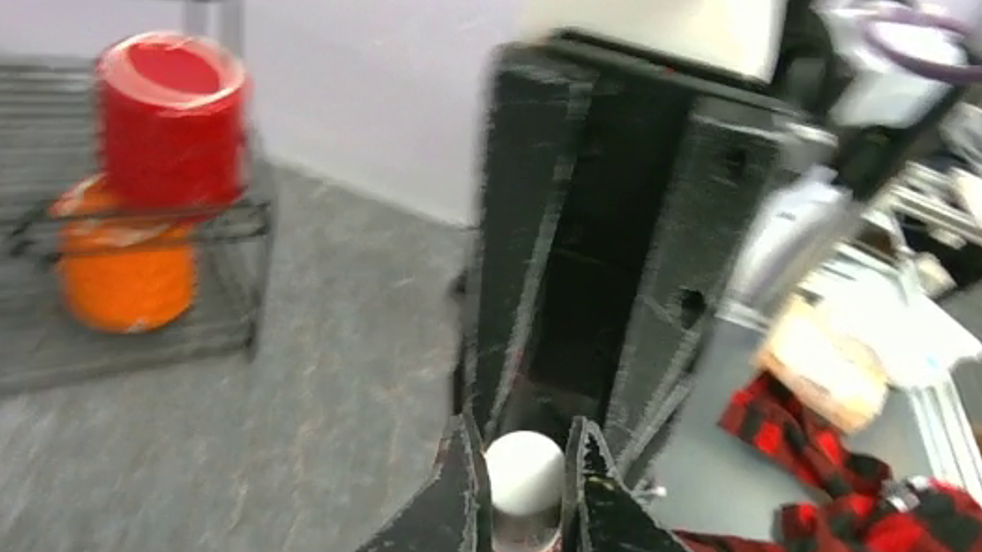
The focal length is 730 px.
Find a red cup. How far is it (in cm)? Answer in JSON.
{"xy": [172, 88], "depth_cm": 43.0}
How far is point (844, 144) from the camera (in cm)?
49.2
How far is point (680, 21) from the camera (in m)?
0.164
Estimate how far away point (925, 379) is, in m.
0.761
